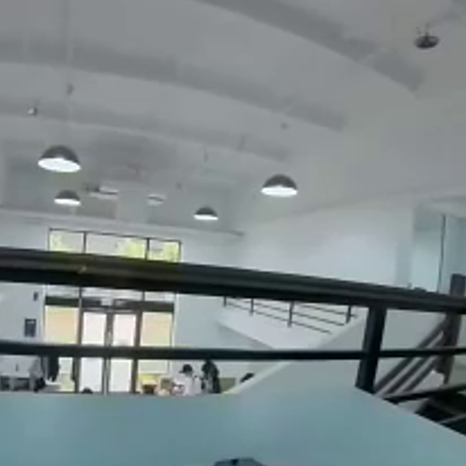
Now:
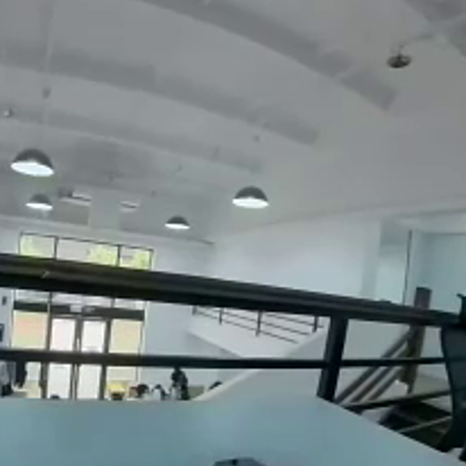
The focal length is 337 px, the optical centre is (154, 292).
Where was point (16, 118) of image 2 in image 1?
[41, 116]
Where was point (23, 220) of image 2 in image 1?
[52, 216]
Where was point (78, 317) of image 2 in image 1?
[108, 311]
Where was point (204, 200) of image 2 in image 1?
[232, 190]
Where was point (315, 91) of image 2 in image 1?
[342, 75]
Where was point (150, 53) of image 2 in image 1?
[172, 44]
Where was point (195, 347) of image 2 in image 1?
[227, 339]
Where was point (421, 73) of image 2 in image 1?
[449, 53]
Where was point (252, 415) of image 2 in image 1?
[293, 407]
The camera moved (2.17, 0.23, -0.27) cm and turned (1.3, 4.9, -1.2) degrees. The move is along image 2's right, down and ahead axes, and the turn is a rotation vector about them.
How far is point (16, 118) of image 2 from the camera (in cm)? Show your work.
In image 1: (41, 116)
Lens distortion: too large to triangulate
Depth by eye ≈ 497.7 cm
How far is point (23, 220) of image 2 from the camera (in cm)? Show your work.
In image 1: (52, 216)
Lens distortion: too large to triangulate
Depth by eye ≈ 639.7 cm
